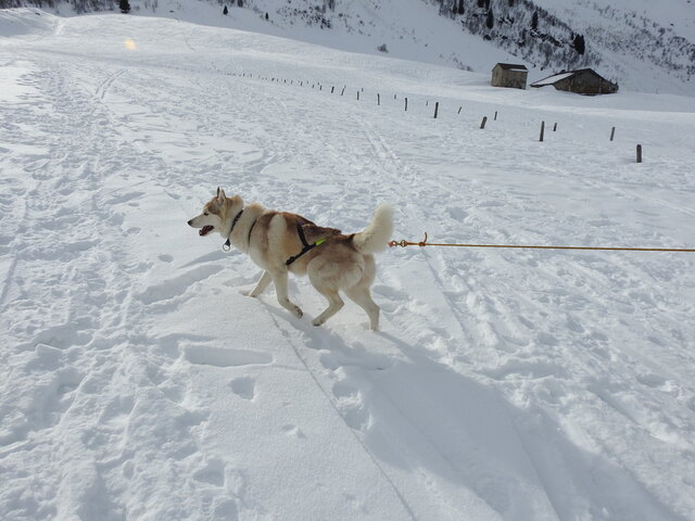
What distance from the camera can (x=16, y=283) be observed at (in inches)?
195

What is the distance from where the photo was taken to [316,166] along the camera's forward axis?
38.2 ft

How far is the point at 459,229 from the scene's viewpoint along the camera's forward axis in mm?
8250

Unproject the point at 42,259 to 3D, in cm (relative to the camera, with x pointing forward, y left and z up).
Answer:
(556, 404, 1)

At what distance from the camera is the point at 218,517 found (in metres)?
2.68

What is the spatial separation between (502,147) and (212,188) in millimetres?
12341

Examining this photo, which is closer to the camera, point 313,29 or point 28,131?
point 28,131

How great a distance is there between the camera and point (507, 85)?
184ft

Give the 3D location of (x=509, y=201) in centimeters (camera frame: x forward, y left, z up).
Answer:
(1001, -388, 141)

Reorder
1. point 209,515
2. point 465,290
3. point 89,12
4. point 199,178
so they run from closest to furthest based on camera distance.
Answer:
point 209,515, point 465,290, point 199,178, point 89,12

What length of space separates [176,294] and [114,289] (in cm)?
71

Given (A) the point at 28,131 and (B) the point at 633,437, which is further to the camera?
(A) the point at 28,131

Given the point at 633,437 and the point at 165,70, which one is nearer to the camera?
the point at 633,437

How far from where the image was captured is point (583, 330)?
5141 mm

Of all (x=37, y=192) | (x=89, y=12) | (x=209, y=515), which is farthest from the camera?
(x=89, y=12)

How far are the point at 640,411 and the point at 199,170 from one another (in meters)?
9.70

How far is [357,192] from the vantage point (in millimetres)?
9859

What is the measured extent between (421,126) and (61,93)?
15.7 meters

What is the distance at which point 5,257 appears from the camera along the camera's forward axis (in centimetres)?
549

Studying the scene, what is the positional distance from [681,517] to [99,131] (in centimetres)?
1478

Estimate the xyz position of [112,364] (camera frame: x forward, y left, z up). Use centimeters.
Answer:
(380, 213, -94)

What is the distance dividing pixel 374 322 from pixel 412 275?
1.70 metres

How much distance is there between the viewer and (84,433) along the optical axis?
3.11 meters
